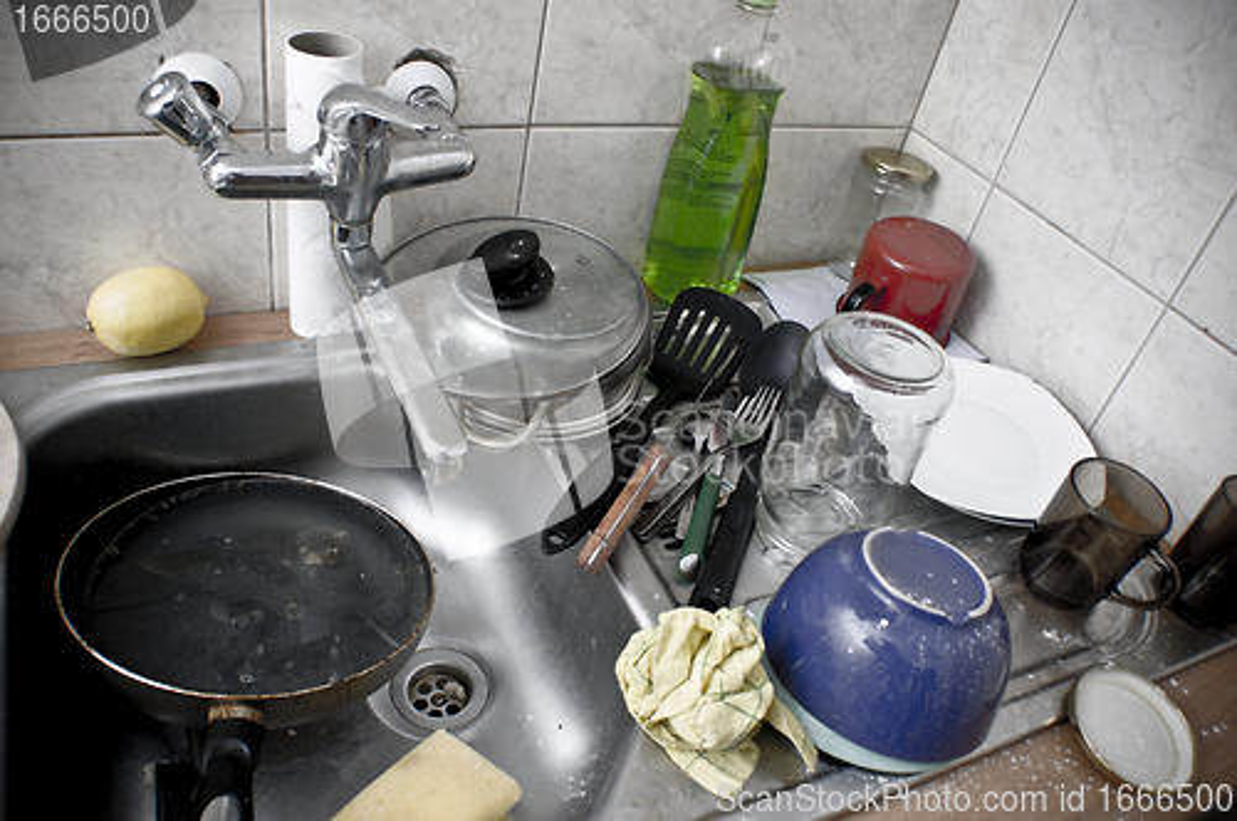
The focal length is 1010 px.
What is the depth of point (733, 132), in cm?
80.6
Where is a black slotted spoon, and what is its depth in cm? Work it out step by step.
Pixel: (679, 374)
Endpoints: (547, 552), (733, 297)
Size in pixels = √((733 - 547)² + (552 - 297)²) = 316 px
Actual size ≈ 24.9 cm
Distance from the camera = focal length · actual size / size in pixels = 1010 · 24.9 / 316 = 79.6 cm
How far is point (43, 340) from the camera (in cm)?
71.0
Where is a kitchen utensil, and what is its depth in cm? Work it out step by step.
Pixel: (745, 490)
Endpoints: (711, 609), (785, 322)
Size in pixels = √((785 - 711)² + (609 - 322)²) = 296 px
Actual size ≈ 20.5 cm
Distance from the camera = focal length · actual size / size in pixels = 1010 · 20.5 / 296 = 69.9 cm
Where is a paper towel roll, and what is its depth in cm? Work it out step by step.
Pixel: (310, 216)
Endpoints: (317, 33), (317, 335)
Size in pixels = 335 - 33 = 302 px
Actual size ≈ 20.7 cm
Distance from the camera = focal length · actual size / size in pixels = 1010 · 20.7 / 302 = 69.2 cm
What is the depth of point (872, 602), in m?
0.551
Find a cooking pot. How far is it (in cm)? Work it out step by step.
Pixel: (525, 325)
Endpoints: (397, 248), (637, 394)
Size in pixels = √((637 - 397)² + (394 - 248)²) = 281 px
Actual size ≈ 19.6 cm
Distance from the camera = focal length · actual size / size in pixels = 1010 · 19.6 / 281 = 70.4 cm
